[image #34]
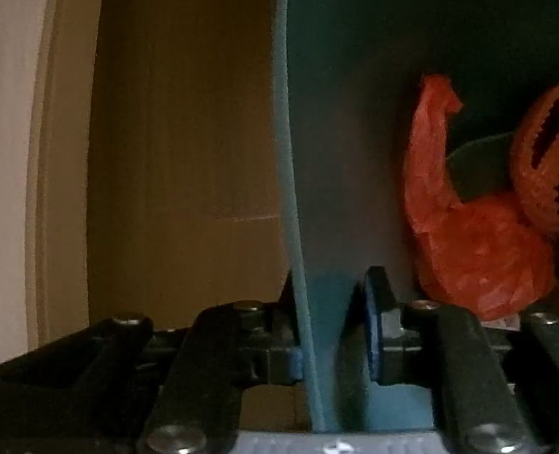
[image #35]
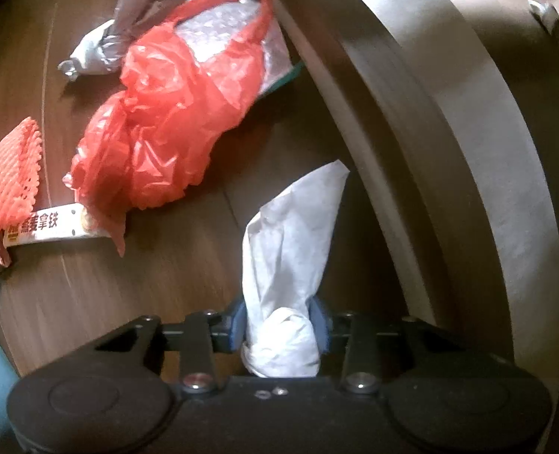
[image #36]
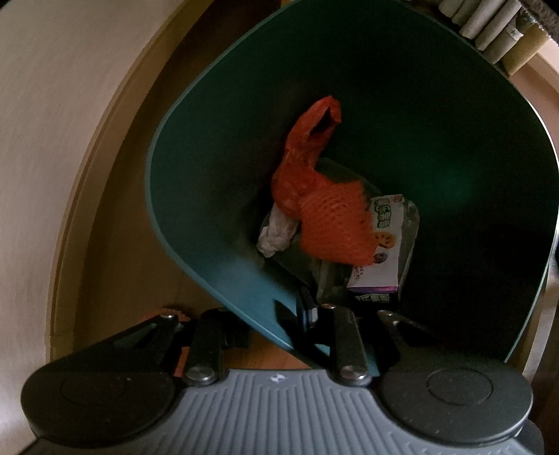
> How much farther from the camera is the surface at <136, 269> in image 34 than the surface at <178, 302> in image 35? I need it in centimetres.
30.3
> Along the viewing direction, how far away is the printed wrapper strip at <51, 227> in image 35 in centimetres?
13.4
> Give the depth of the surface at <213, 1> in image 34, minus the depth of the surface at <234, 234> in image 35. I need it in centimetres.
29.4
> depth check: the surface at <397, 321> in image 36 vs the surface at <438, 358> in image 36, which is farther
surface at <397, 321> in image 36
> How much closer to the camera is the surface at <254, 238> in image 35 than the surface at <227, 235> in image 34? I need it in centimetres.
31.2
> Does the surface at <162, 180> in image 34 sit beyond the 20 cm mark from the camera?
yes
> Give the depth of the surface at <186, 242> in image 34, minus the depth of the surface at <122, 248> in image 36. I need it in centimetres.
7.5
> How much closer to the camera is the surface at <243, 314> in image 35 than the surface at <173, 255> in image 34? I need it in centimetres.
33.5
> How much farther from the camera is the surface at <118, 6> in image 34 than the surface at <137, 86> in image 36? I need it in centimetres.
13.4
